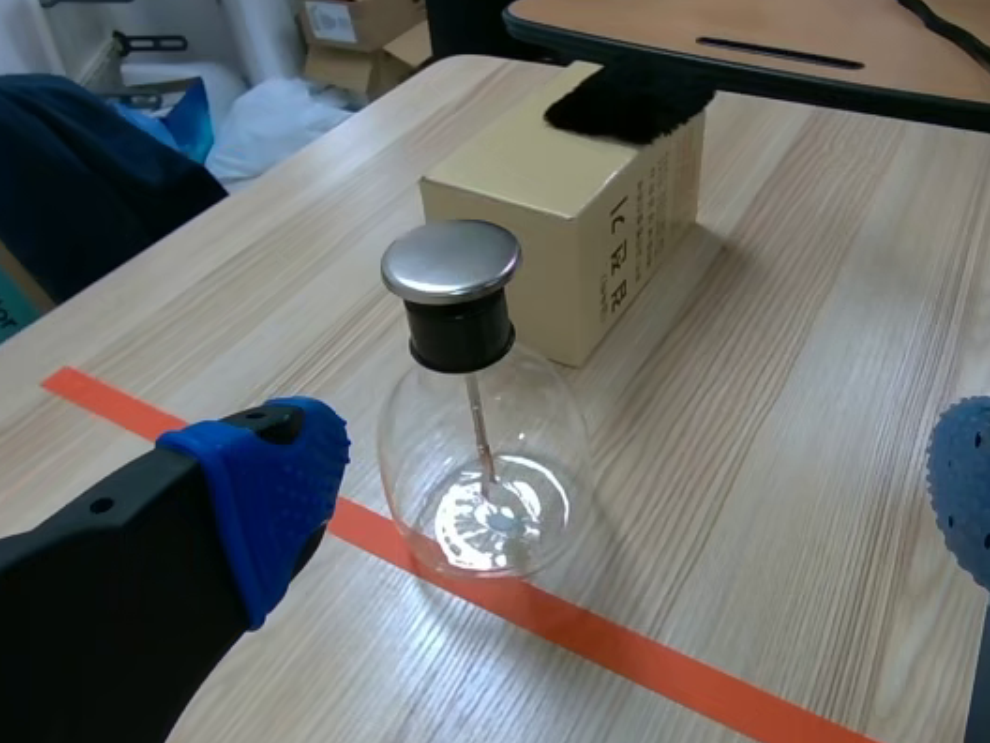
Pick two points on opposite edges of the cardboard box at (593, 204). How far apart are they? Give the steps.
Real span ≈ 13.0 cm
Endpoints: (517, 107), (649, 275)
Span in the image = √((649 − 517)² + (275 − 107)²) = 214 px
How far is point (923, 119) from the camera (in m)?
0.661
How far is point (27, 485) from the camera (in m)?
0.394
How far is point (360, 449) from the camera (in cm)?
40.1
